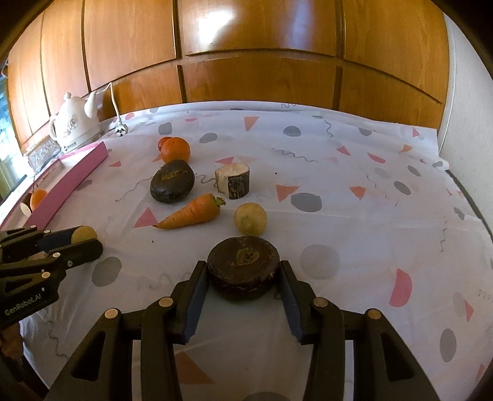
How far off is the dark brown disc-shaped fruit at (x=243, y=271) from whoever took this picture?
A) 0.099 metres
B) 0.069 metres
A) 0.099 metres

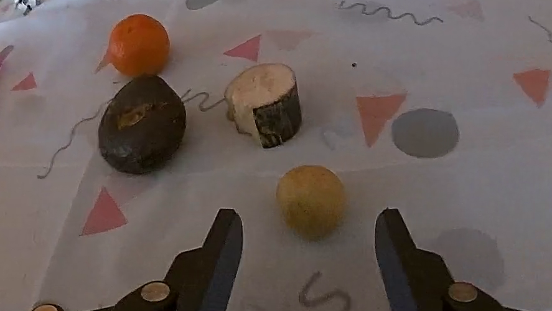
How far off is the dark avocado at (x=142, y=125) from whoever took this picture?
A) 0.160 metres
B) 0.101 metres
A) 0.160 metres

